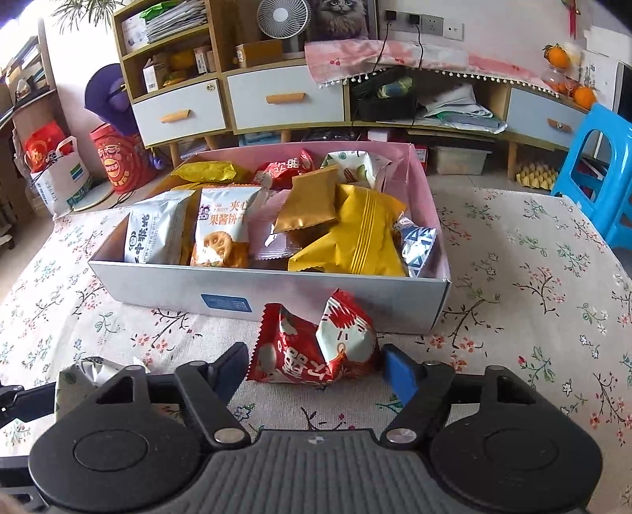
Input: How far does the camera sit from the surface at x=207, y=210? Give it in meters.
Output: 0.189 meters or so.
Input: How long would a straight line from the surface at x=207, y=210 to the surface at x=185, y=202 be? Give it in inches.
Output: Best guess: 0.9 inches.
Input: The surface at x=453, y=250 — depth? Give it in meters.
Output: Around 0.218 meters.
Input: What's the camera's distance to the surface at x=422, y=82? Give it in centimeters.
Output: The camera is 75.4 centimeters from the surface at x=422, y=82.
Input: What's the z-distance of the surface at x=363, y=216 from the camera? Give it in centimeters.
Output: Roughly 17.5 centimeters from the viewpoint.
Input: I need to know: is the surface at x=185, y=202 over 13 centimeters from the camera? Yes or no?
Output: Yes.
